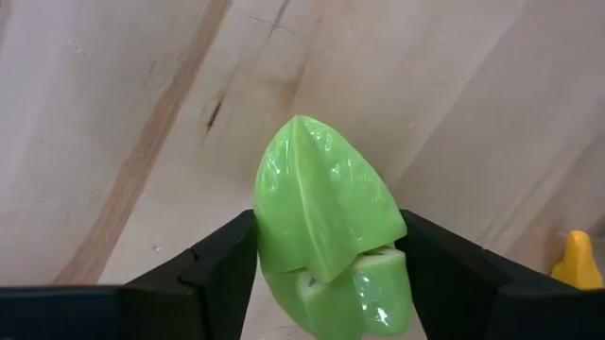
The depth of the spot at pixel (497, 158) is 12 centimeters.
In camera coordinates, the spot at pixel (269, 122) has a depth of 11 centimeters.
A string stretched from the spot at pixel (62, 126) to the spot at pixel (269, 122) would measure 7 centimeters.
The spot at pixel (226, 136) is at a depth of 11 centimeters.
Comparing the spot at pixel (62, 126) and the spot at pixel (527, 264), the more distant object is the spot at pixel (527, 264).
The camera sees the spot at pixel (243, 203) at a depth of 12 centimeters.
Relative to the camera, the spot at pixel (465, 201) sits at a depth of 13 centimeters.
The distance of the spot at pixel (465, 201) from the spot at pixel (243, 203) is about 9 centimeters.
